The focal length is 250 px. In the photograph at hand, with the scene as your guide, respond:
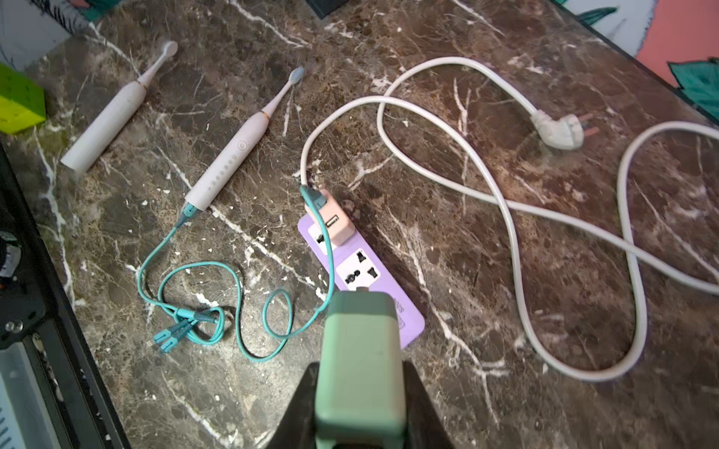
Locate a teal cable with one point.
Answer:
[257, 359]

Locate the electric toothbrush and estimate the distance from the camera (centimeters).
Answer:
(228,155), 29.9 centimeters

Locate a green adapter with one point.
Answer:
(359,362)

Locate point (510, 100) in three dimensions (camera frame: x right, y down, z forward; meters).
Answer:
(0.189, -0.150, 0.308)

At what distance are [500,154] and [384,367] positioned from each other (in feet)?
0.980

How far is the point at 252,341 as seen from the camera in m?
0.273

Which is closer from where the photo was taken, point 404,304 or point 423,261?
point 404,304

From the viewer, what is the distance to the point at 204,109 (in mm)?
342

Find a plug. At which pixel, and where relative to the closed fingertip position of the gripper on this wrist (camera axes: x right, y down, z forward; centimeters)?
(557, 128), offset (21.8, -15.5, 17.8)

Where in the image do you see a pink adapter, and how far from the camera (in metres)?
(334, 225), 0.214 metres

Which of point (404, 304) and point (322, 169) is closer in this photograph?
point (404, 304)

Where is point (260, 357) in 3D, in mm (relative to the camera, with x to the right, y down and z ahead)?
(-102, 125, 269)

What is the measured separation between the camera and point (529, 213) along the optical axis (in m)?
0.278

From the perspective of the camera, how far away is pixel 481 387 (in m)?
0.246

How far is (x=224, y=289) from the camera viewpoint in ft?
0.943

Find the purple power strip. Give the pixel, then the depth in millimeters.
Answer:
[362, 272], 248 millimeters

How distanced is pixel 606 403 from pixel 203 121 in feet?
1.755

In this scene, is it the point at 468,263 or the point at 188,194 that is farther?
the point at 188,194

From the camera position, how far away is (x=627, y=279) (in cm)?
25.6

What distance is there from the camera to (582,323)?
0.822 ft

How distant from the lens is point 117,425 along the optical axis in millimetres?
266

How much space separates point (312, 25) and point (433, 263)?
13.74 inches

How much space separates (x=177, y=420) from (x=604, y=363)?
43.2 centimetres
